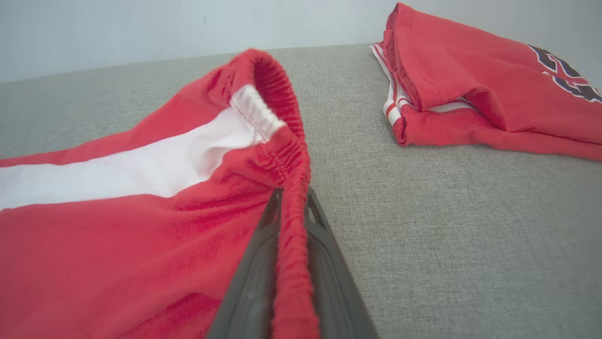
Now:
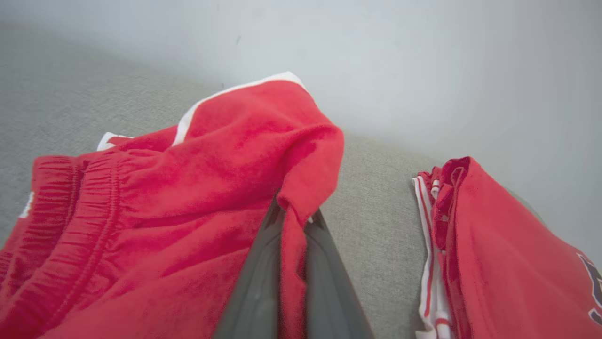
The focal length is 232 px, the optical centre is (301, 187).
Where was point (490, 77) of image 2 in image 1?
out of view
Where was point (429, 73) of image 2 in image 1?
out of view
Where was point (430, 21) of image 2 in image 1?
out of view
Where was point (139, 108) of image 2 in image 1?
[130, 81]
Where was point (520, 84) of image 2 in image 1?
out of view
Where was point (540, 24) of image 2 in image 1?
out of view
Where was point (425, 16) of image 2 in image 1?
out of view
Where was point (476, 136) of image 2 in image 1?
hidden
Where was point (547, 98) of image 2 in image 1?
out of view
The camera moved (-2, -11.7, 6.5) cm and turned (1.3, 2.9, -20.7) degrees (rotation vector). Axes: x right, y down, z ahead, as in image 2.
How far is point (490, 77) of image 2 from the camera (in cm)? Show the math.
Match in image 1: out of view, so can't triangulate
Estimated depth ≈ 32.8 cm
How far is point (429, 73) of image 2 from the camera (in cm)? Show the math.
Match in image 1: out of view, so can't triangulate
Estimated depth ≈ 34.5 cm
